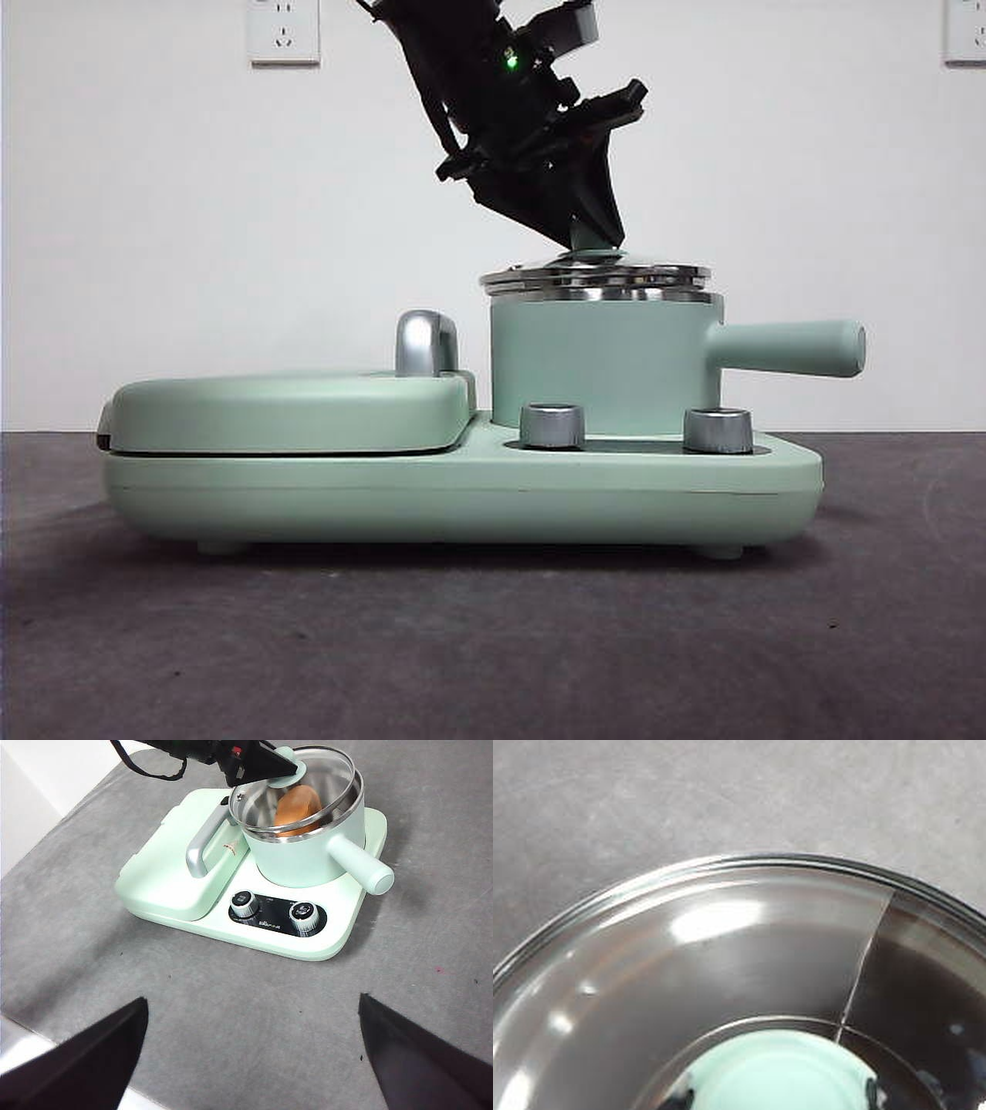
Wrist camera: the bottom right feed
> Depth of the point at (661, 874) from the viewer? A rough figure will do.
184 millimetres
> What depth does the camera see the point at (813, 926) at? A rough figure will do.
189 millimetres
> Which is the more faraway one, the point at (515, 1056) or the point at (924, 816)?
The point at (924, 816)
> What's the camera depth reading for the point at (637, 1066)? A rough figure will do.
197 millimetres
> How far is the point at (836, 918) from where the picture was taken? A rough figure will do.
187 millimetres
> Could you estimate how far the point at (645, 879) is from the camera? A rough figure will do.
184 millimetres
